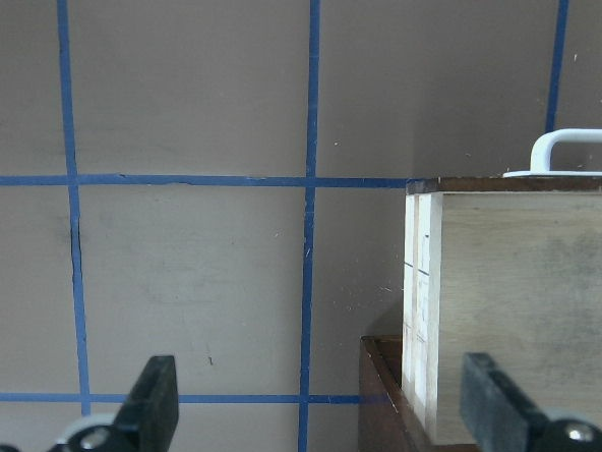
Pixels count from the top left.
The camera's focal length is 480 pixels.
[request] How far forward must the end effector still travel before its fingertips draw even with the handle? Roughly is fine.
[reply] 20 cm.
[request] Which way is the handle, left or right of the gripper jaws?
[reply] Right.
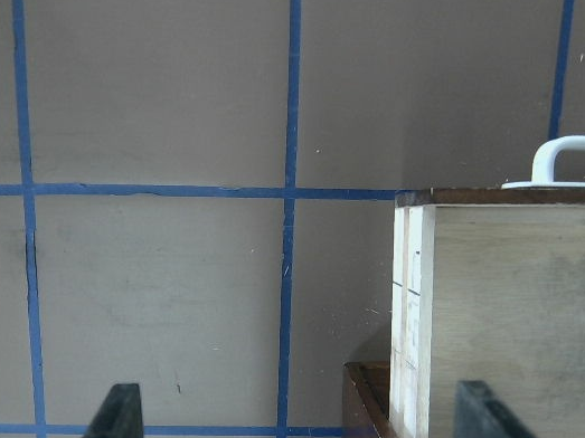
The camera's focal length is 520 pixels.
[request] How far forward must the end effector still travel before its fingertips draw even with the handle? Roughly is fine.
[reply] 22 cm.
[request] Which way is the handle, left or right of the gripper jaws?
[reply] Right.
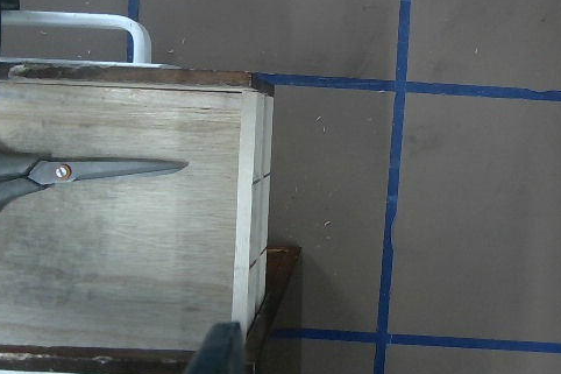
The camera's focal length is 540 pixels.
[request] How far forward must the end effector still travel before its fingertips draw even with the scissors at pixel <18, 175>? Roughly is fine.
[reply] 21 cm.
[request] Which way is the scissors at pixel <18, 175>, left or right of the gripper jaws?
[reply] Left.
